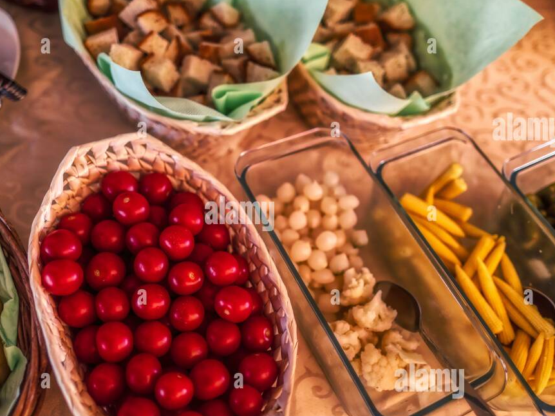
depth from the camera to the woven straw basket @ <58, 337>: 53.2 cm
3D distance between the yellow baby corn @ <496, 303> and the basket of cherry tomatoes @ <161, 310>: 29.8 cm
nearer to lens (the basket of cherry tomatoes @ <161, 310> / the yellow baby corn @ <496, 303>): The basket of cherry tomatoes
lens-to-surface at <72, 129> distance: 74.1 cm
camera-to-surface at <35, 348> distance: 52.3 cm
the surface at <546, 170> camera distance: 75.6 cm
